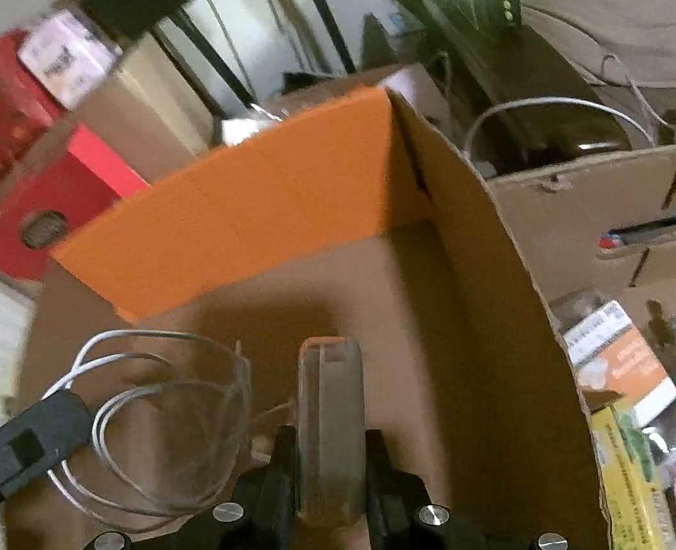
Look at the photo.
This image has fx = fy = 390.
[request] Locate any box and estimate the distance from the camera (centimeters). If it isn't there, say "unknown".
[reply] (x=243, y=212), 22 centimeters
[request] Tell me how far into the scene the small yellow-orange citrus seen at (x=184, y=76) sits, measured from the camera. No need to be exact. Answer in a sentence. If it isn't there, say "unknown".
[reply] unknown
